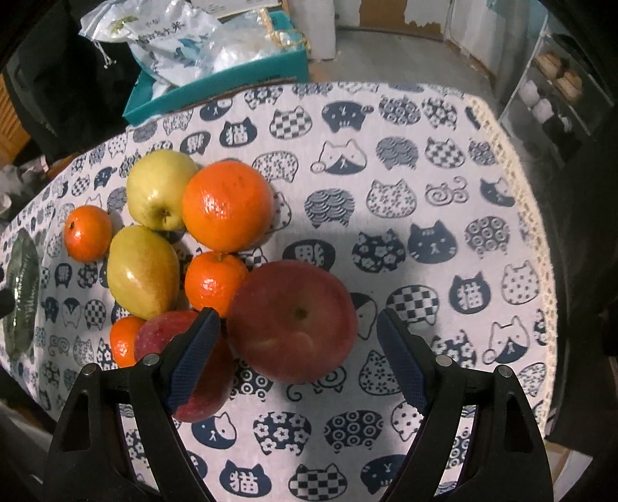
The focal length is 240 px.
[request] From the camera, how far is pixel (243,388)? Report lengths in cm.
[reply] approx. 15.1 cm
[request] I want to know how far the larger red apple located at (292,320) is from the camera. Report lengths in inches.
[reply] approx. 4.3 in
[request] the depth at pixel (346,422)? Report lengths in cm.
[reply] approx. 13.3 cm
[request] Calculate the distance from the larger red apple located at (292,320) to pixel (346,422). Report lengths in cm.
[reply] approx. 9.8 cm
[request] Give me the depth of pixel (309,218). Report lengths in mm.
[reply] approx. 188 mm
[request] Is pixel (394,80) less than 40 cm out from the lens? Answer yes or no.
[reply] no
